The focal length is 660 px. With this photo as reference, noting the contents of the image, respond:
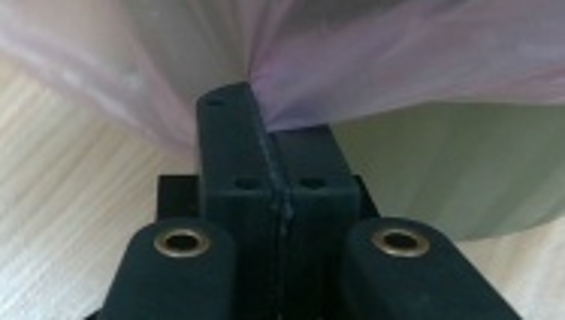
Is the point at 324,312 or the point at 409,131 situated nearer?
the point at 324,312

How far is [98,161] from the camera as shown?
178mm

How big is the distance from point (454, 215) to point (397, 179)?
0.024m

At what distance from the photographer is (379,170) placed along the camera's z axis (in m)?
0.132

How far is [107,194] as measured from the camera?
6.81 inches

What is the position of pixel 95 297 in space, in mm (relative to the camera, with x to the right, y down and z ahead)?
(-46, 34, 159)

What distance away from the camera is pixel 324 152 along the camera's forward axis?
96mm

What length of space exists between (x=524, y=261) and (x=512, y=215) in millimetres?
15

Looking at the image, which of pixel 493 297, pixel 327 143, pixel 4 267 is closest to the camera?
pixel 493 297

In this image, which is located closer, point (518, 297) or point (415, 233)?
point (415, 233)

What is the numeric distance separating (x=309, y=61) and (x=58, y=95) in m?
0.109

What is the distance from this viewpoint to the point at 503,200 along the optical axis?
15.0 cm

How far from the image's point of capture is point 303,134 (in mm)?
101

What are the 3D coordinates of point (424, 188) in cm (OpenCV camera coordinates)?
(2.8, 0.6, 13.8)

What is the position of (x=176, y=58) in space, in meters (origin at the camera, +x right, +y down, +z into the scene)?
(-0.019, -0.018, 0.116)

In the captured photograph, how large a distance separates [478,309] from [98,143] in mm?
135

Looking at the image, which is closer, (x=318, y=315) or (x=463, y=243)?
(x=318, y=315)

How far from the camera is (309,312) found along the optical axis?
89 millimetres

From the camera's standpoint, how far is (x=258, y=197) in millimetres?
84

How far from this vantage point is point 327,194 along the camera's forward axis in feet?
0.279

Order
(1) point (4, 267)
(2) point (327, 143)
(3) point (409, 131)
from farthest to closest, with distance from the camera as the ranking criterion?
(1) point (4, 267)
(3) point (409, 131)
(2) point (327, 143)

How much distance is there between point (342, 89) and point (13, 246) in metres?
0.105

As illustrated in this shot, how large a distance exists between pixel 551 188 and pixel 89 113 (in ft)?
0.397
